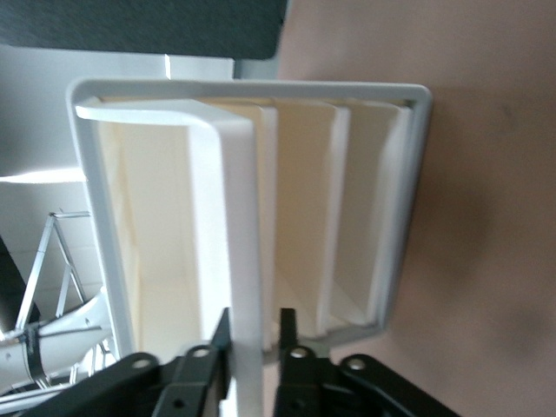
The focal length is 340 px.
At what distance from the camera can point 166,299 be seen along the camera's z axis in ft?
1.148

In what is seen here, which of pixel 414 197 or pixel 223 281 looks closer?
pixel 223 281

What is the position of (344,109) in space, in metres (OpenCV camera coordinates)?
(0.055, -0.089, 0.289)

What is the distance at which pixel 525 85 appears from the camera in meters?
0.229

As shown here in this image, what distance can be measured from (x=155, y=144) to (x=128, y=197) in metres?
0.055

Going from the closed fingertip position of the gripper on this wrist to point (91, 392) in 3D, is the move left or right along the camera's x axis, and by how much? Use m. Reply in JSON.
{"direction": "left", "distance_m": 0.044}

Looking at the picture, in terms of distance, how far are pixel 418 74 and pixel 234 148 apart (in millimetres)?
277

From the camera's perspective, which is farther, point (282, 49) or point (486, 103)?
point (282, 49)

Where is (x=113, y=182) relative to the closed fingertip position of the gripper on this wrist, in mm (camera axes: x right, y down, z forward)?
(-115, -84, 87)

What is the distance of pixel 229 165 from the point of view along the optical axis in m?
0.116

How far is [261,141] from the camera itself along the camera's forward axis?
0.279 m

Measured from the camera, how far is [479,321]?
27.8 cm

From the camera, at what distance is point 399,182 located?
333 mm

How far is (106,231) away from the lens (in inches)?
9.32

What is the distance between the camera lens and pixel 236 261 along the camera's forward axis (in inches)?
4.86

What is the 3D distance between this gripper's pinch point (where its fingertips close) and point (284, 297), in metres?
0.277

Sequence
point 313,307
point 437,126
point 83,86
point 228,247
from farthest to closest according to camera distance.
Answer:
1. point 313,307
2. point 437,126
3. point 83,86
4. point 228,247

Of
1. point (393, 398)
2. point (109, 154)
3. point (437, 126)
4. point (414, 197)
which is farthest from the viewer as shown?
point (414, 197)

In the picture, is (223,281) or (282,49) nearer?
(223,281)

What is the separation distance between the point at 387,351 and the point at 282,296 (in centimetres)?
14.3

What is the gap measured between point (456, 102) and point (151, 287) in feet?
1.113

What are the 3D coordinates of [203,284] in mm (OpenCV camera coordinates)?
(-73, 69, 321)

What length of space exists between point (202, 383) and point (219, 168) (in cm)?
6.7

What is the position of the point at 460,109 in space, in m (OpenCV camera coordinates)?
(0.151, -0.086, 0.280)

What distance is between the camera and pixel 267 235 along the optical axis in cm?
30.7

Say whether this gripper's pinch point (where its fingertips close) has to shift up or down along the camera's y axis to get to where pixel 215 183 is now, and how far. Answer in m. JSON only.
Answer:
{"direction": "up", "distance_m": 0.072}

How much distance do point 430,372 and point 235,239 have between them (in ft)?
1.028
